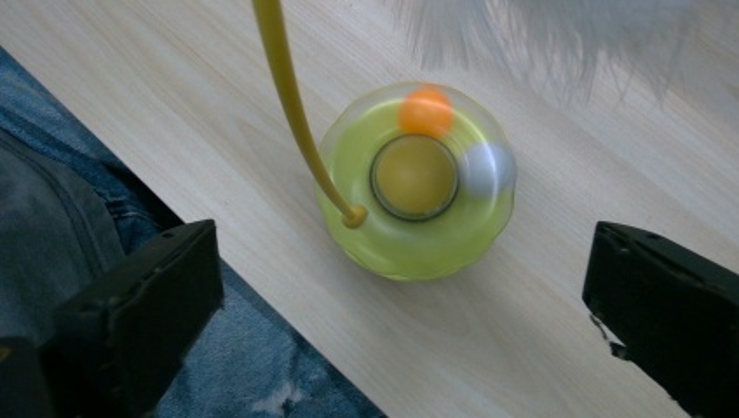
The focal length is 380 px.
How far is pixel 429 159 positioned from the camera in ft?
0.514

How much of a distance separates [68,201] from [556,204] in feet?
0.954

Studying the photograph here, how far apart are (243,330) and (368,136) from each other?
15.9 centimetres

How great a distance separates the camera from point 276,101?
0.734ft

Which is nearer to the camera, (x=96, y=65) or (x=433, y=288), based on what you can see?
(x=433, y=288)

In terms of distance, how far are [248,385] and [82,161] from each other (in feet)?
0.667

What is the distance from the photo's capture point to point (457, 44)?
8.65 inches

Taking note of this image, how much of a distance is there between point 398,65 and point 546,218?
120 mm

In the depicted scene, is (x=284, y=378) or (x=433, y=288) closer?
(x=433, y=288)

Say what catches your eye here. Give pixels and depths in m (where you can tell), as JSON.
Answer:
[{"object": "white feather", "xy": [558, 35], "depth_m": 0.216}, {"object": "round yellow-green cat toy", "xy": [417, 201], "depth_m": 0.156}, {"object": "white ball", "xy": [488, 168], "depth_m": 0.156}, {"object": "orange ball", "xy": [426, 110], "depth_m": 0.161}, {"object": "yellow wand", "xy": [291, 96]}]

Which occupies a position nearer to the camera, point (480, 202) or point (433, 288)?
point (480, 202)

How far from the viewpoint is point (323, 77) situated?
224 mm

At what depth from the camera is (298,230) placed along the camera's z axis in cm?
21.3

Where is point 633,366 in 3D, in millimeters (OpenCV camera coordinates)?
(135, 81, 192)

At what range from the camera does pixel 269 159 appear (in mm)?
220

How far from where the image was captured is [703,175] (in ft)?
0.657

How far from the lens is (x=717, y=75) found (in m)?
0.206

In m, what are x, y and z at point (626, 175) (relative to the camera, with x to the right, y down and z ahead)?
(0.139, -0.018, 0.203)
